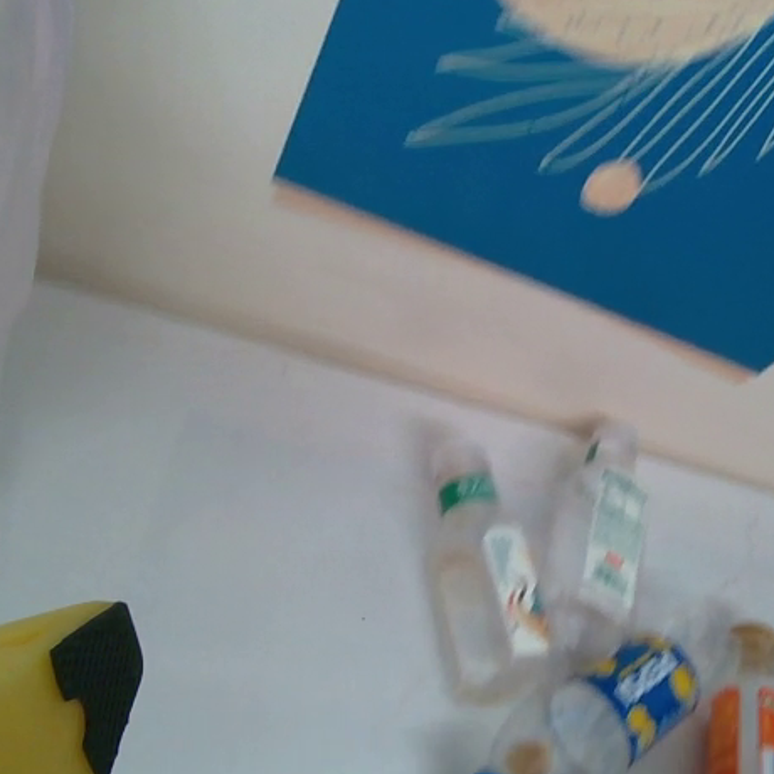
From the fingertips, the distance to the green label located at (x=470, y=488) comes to 341 mm.
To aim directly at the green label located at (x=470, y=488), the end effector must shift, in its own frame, down.
